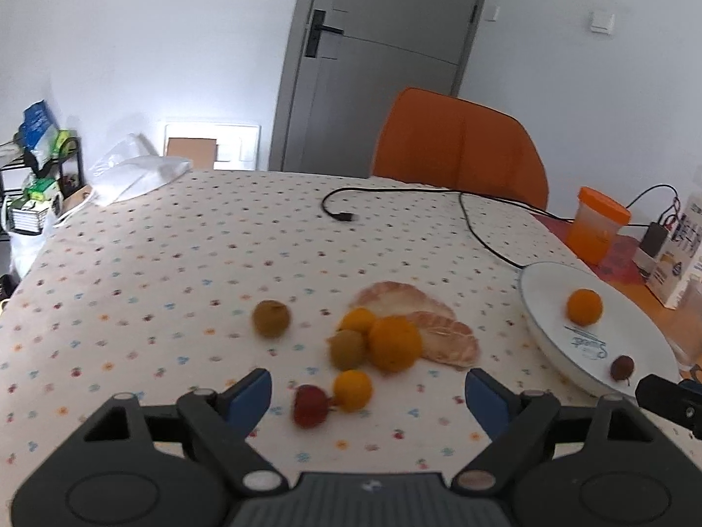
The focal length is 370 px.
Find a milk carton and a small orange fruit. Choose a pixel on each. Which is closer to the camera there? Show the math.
Milk carton: at (670, 279), depth ≈ 47.2 cm
Small orange fruit: at (351, 385), depth ≈ 21.2 cm
Depths: 21.2 < 47.2
Closer: small orange fruit
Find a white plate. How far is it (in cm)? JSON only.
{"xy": [613, 337], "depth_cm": 34.3}
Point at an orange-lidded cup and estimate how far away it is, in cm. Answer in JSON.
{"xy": [599, 219], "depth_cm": 49.2}
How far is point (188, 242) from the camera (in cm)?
32.6
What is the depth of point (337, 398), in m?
0.21
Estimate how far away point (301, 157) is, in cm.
167.7
